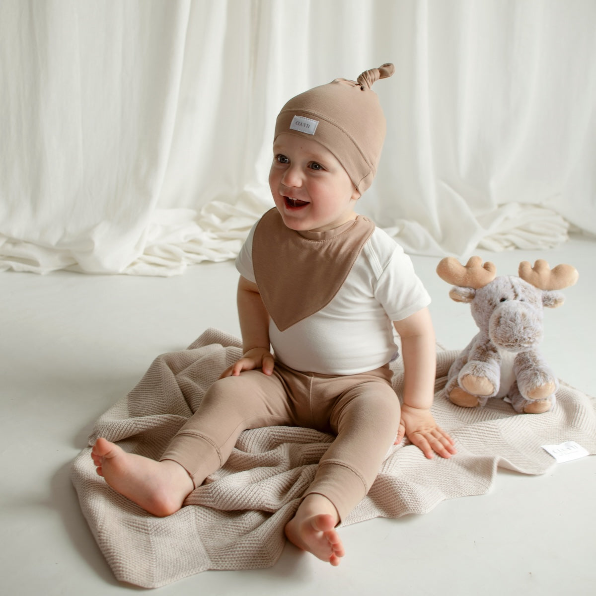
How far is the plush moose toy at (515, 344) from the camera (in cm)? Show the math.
Endpoints: (524, 261), (525, 413)
Physical size ≈ 28.5 cm
Size in the image = √((525 - 524)² + (413 - 261)²) = 152 px
Focal length ≈ 710 px
Depth = focal length × physical size / size in the image = 710 × 28.5 / 152 = 133.1 cm
